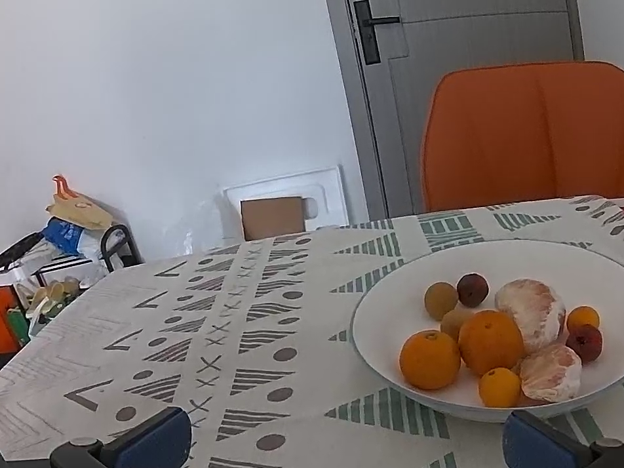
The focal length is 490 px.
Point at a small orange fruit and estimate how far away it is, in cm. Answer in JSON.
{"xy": [430, 360], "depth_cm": 28.9}
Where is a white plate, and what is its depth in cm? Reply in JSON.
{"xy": [390, 313], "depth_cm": 35.7}
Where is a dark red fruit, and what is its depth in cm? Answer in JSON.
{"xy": [586, 339], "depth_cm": 28.3}
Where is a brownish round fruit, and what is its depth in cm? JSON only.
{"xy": [474, 290], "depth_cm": 36.5}
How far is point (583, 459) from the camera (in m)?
0.087
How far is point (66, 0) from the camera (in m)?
1.470
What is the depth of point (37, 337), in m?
0.506
